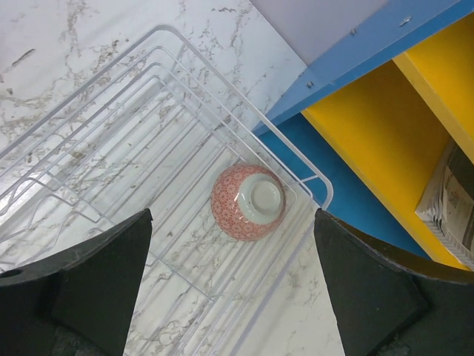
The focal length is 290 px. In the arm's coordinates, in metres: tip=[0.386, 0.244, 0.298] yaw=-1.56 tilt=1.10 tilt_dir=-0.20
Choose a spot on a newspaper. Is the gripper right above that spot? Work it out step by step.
Newspaper: pixel (452, 200)
Where the gripper would land: (155, 229)
Error right in the picture ≈ 0.403 m
Error up in the picture ≈ 0.040 m
Picture right, in the arm's axes = (cos(yaw), sin(yaw)) = (cos(-1.56), sin(-1.56)) = (0.011, -1.000)
Picture up, in the arm's axes = (-sin(yaw), cos(yaw)) = (1.000, 0.011)
Move = error right × picture right + error up × picture up = 0.403 × (0.011, -1.000) + 0.040 × (1.000, 0.011) = (0.044, -0.403) m
Goal = tip + move = (0.386, 0.244) + (0.044, -0.403) = (0.430, -0.159) m
Length of the move = √(0.044² + (-0.403)²) = 0.405 m
Lined up (within 0.02 m)? 0.405 ≥ 0.02, so no
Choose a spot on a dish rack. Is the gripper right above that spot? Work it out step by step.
Dish rack: pixel (148, 111)
Where the gripper would land: (155, 229)
Error right in the picture ≈ -0.018 m
Error up in the picture ≈ 0.170 m
Picture right, in the arm's axes = (cos(yaw), sin(yaw)) = (cos(-1.56), sin(-1.56)) = (0.011, -1.000)
Picture up, in the arm's axes = (-sin(yaw), cos(yaw)) = (1.000, 0.011)
Move = error right × picture right + error up × picture up = -0.018 × (0.011, -1.000) + 0.170 × (1.000, 0.011) = (0.170, 0.020) m
Goal = tip + move = (0.386, 0.244) + (0.170, 0.020) = (0.556, 0.264) m
Length of the move = √(0.170² + 0.020²) = 0.171 m
Lined up (within 0.02 m)? 0.171 ≥ 0.02, so no
